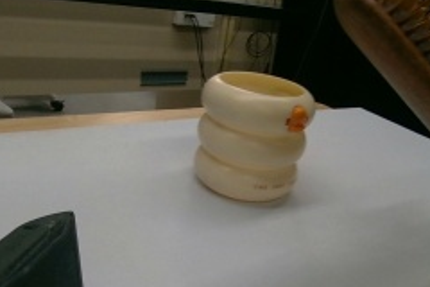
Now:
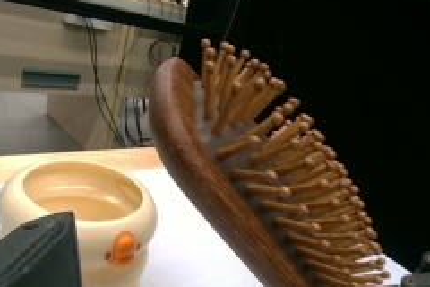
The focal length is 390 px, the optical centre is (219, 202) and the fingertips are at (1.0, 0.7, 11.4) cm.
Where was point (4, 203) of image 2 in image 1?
[210, 88]
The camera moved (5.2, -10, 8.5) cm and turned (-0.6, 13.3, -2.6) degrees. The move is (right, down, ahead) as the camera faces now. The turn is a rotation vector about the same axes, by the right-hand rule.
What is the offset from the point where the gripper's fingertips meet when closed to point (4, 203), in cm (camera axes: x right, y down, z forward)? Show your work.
Same point in image 1: (210, 88)
Lens distortion: small
Without the rotation = (210, 88) rotated by (0.6, -13.3, 2.6) degrees = (123, 77)
Parallax in y = 77 − 203 = -126 px
Pixels from centre = 77 − 202 = -125 px
Depth = (focal length × move down − pixels from centre × move ahead) / parallax = (390 × (-10) − (-125) × 8.5) / (-126) = (-3900 − (-1062.5)) / (-126) = -2837.5 / (-126) = 22.5 cm
Right of the camera = (x − centre x) × depth / focal length = (4 − 219) × 22.5 / 390 = -12.4 cm
Down from the camera = (y − centre y) × depth / focal length = (203 − 202) × 22.5 / 390 = 0.1 cm
From the fingertips = (right, down, depth) − fingertips = (-12.4, 0.1, 22.5) − (1.0, 0.7, 11.4) = (-13.4, -0.6, 11.1) cm
Would closing now pinch that exact spot? no
